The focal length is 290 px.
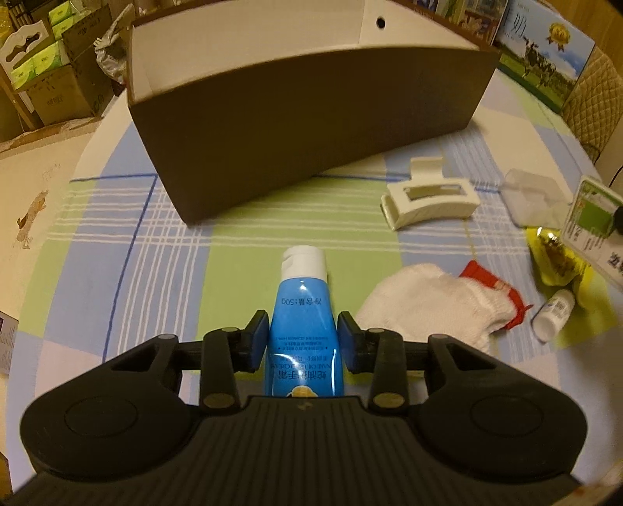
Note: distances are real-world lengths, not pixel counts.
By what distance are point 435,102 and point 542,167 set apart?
0.211 m

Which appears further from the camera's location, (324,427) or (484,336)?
(484,336)

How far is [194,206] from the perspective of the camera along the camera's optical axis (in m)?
0.204

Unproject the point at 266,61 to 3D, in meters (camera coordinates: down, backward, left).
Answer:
(-0.101, -0.133, 0.021)

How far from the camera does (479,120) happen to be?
1.040 feet

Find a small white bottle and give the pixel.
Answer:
(552, 313)

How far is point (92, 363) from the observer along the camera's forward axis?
0.519 ft

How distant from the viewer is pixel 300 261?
16.3 centimetres

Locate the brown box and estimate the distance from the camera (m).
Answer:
(304,124), 0.189 m

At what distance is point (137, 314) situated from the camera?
18.2 centimetres

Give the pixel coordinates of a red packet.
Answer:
(490,281)

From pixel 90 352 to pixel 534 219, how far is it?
42.6cm

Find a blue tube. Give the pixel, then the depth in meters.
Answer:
(301, 311), 0.146 meters

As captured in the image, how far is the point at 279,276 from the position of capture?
20.3 centimetres

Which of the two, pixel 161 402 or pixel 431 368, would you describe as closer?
pixel 161 402

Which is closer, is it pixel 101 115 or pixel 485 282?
pixel 485 282

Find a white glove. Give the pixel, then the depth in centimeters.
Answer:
(428, 307), 15.3 centimeters

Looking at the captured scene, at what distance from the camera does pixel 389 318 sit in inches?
6.39

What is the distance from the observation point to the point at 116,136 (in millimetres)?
275

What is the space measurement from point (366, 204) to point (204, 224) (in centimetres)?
13.4

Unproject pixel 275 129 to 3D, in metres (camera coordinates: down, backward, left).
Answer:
(-0.078, -0.180, 0.019)

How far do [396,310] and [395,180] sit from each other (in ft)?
0.444

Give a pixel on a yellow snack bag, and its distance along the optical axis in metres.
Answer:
(552, 253), 0.203 metres
